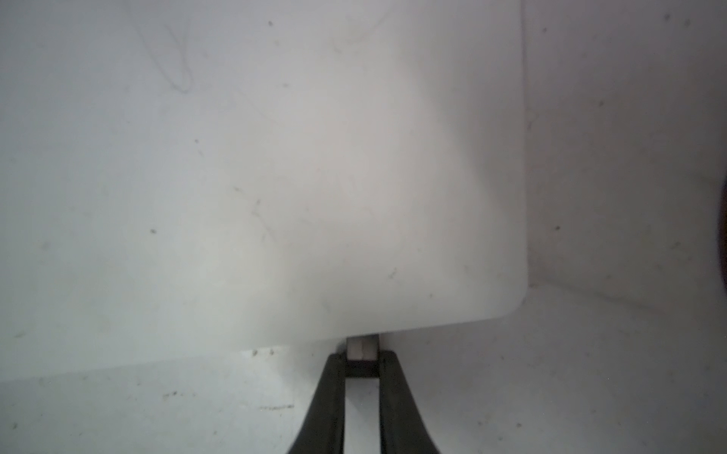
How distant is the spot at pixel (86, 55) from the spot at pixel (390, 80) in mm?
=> 87
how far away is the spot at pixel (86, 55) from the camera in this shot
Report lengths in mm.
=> 72
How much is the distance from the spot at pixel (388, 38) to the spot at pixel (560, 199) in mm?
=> 77
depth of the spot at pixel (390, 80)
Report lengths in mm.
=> 78
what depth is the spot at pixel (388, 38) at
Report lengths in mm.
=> 76
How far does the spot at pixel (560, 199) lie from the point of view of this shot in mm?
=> 90
